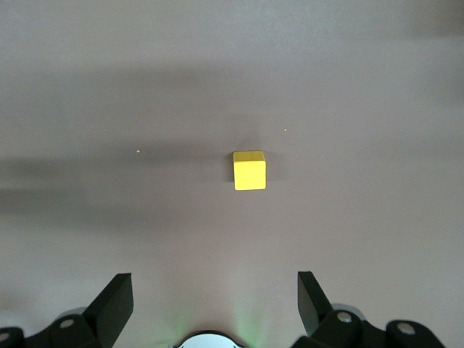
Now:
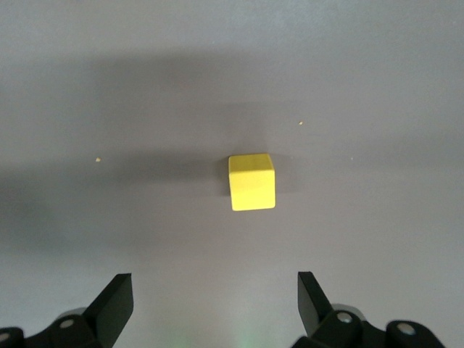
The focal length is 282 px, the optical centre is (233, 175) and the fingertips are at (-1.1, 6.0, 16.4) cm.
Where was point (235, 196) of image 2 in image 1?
[237, 179]
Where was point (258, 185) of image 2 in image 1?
[254, 171]
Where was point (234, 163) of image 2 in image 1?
[237, 156]
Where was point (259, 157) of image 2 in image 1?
[255, 153]
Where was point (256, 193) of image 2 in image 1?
[252, 177]
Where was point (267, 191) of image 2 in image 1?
[260, 176]
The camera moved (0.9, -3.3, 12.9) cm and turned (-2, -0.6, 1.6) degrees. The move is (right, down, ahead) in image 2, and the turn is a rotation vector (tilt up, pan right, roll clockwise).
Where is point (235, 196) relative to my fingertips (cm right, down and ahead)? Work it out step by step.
In image 1: (237, 179)
Lens distortion: small
Without the rotation = (237, 179) rotated by (2, 0.6, -1.6) degrees = (240, 169)
Disparity in y = 169 − 196 = -27 px
Pixels from centre = 169 − 175 = -6 px
Depth = (focal length × move down − pixels from centre × move ahead) / disparity = (282 × (-3.3) − (-6) × 12.9) / (-27) = (-930.6 − (-77.4)) / (-27) = -853.2 / (-27) = 31.6 cm
Right of the camera = (x − centre x) × depth / focal length = (235 − 233) × 31.6 / 282 = 0.2 cm
Down from the camera = (y − centre y) × depth / focal length = (196 − 175) × 31.6 / 282 = 2.4 cm
From the fingertips = (right, down, depth) − fingertips = (0.2, 2.4, 31.6) − (-1.1, 6.0, 16.4) = (1.3, -3.6, 15.2) cm
Between the fingers? no
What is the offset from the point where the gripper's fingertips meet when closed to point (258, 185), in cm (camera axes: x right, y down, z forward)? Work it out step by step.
In image 1: (254, 171)
Lens distortion: small
Without the rotation = (254, 171) rotated by (2, 0.6, -1.6) degrees = (257, 161)
Disparity in y = 161 − 185 = -24 px
Pixels from centre = 161 − 175 = -14 px
Depth = (focal length × move down − pixels from centre × move ahead) / disparity = (282 × (-3.3) − (-14) × 12.9) / (-24) = (-930.6 − (-180.6)) / (-24) = -750 / (-24) = 31.2 cm
Right of the camera = (x − centre x) × depth / focal length = (258 − 233) × 31.2 / 282 = 2.8 cm
Down from the camera = (y − centre y) × depth / focal length = (185 − 175) × 31.2 / 282 = 1.1 cm
From the fingertips = (right, down, depth) − fingertips = (2.8, 1.1, 31.2) − (-1.1, 6.0, 16.4) = (3.9, -4.9, 14.8) cm
Between the fingers? no
